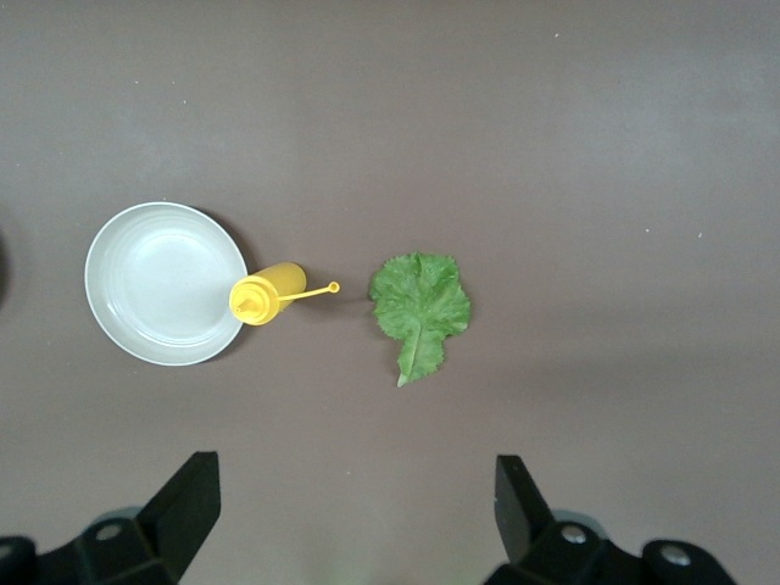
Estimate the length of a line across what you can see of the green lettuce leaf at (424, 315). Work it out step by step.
Actual span ≈ 14.1 cm
Edge pixels: (404, 256), (441, 364)
Span in pixels = sqrt((441 - 404)^2 + (364 - 256)^2) = 114 px
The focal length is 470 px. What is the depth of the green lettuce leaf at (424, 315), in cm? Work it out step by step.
Distance = focal length * actual span / span in pixels = 470 * 14.1 / 114 = 58.1 cm
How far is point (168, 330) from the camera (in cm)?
59.0
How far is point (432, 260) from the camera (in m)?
0.568
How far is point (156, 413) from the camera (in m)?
0.617
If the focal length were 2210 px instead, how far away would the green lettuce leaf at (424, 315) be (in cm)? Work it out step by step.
Distance = focal length * actual span / span in pixels = 2210 * 14.1 / 114 = 273.3 cm
